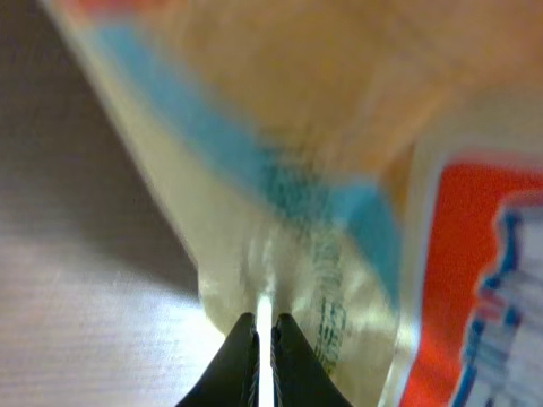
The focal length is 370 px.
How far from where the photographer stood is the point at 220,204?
3.32 inches

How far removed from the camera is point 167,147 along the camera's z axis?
0.078 metres

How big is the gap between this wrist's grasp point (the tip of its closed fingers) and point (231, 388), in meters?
0.037

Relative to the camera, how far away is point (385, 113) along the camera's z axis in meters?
0.079

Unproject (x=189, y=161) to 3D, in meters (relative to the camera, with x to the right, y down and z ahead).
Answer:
(-0.018, -0.009, 0.080)

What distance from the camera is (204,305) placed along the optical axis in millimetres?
95

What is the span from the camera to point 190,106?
0.245 ft

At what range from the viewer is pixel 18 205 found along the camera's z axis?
78mm

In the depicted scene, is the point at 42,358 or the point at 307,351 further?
the point at 42,358

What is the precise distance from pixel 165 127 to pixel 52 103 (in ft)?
0.070

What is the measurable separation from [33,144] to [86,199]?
15 millimetres

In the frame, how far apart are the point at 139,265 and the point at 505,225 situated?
94 millimetres

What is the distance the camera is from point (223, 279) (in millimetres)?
93

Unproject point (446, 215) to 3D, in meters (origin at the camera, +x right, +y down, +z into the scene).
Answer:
(0.044, 0.003, 0.093)

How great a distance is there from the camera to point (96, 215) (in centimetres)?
8.0

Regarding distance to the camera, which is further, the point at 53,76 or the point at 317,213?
the point at 317,213

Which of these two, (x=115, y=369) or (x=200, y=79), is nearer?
(x=200, y=79)

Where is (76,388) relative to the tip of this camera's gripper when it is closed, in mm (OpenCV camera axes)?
(-54, 20, 9)

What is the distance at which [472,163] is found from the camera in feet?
0.288

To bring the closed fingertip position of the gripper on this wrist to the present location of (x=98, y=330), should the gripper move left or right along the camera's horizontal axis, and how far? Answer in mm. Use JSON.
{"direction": "left", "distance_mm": 42}

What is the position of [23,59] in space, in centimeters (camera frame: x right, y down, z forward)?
(-4.5, -2.6, 6.5)

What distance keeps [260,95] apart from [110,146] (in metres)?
0.033

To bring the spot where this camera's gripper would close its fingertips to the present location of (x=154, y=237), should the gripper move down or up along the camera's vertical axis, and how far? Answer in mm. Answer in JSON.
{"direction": "up", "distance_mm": 26}
